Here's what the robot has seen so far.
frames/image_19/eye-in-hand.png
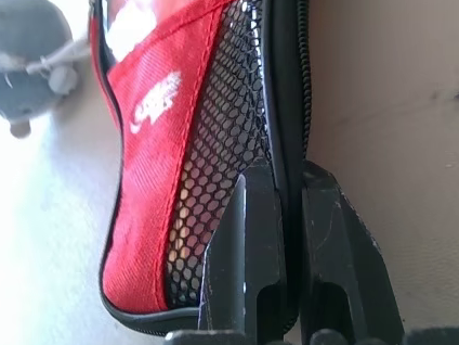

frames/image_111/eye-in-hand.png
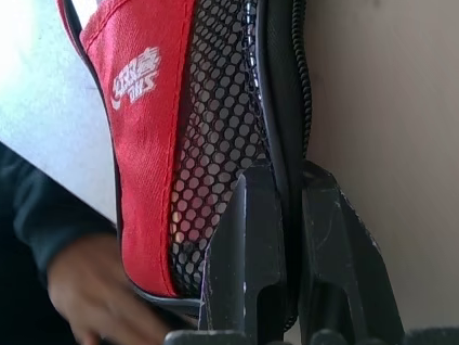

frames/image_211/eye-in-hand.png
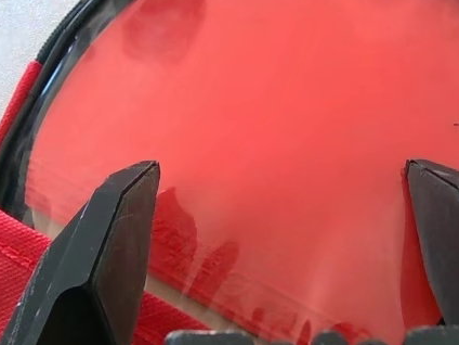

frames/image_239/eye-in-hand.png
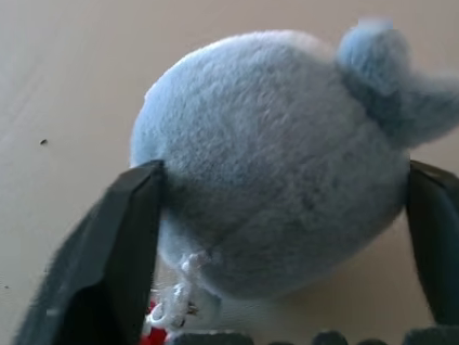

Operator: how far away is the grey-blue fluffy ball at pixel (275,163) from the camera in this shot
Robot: The photo places the grey-blue fluffy ball at pixel (275,163) at a depth of 104 mm.
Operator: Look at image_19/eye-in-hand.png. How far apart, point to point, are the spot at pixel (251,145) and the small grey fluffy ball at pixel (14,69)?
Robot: A string stretched from the spot at pixel (251,145) to the small grey fluffy ball at pixel (14,69) would measure 199 mm.
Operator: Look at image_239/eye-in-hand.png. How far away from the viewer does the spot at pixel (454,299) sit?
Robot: Seen from the camera, the spot at pixel (454,299) lies at a depth of 89 mm.
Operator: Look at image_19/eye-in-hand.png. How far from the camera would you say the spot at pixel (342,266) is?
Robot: Relative to the camera, the spot at pixel (342,266) sits at a depth of 84 mm.
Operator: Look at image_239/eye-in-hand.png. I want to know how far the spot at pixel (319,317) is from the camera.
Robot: The distance between the lens and the spot at pixel (319,317) is 142 mm.
